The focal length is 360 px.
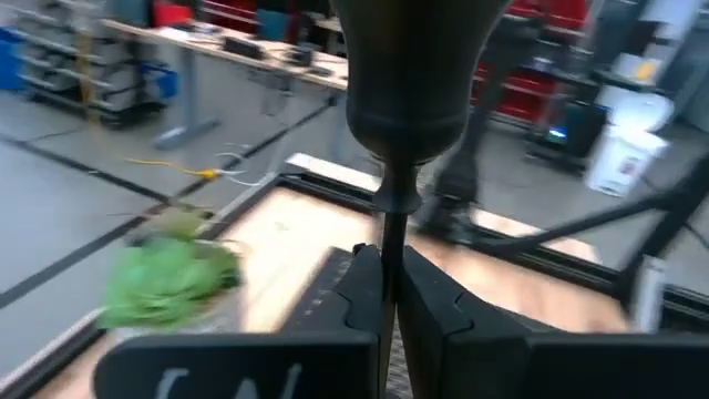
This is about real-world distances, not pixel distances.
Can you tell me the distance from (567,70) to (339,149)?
273.2 centimetres

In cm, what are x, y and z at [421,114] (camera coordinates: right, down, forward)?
(1.3, -1.8, 7.5)

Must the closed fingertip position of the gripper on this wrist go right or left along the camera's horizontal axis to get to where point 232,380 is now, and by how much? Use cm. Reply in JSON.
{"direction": "left", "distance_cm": 2.3}

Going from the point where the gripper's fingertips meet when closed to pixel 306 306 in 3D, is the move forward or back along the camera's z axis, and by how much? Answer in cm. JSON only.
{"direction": "forward", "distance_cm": 24.4}

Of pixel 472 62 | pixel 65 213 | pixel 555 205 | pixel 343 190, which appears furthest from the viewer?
pixel 555 205

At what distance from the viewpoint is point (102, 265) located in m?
1.537

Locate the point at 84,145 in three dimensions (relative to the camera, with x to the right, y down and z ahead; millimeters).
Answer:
(-1761, -369, 2293)

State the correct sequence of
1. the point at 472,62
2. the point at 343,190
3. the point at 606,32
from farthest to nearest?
the point at 606,32, the point at 343,190, the point at 472,62

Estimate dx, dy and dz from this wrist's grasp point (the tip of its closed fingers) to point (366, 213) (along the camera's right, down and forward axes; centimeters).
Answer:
(0.8, 0.3, 65.9)

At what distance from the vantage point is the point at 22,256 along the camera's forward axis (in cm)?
149.1

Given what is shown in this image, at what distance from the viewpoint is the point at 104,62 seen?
2332 mm

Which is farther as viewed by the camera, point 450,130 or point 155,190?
point 155,190

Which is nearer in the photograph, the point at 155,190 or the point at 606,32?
the point at 155,190

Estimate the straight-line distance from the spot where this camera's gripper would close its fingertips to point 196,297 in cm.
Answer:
28.1

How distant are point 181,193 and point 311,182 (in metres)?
1.576

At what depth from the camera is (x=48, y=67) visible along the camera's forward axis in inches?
96.08

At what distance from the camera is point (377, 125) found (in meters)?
0.078

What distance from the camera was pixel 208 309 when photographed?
1.116 feet

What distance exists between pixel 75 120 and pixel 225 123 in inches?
40.26

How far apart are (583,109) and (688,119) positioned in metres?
1.760

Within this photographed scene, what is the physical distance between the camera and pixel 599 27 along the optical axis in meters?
3.542

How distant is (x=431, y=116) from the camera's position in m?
0.076

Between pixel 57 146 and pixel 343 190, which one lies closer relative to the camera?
pixel 343 190

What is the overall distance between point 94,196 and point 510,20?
2136 mm

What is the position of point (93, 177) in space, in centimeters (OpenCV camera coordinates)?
(-151.3, -14.4, 203.8)

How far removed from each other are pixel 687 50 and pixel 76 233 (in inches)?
215.89

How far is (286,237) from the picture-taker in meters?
0.654
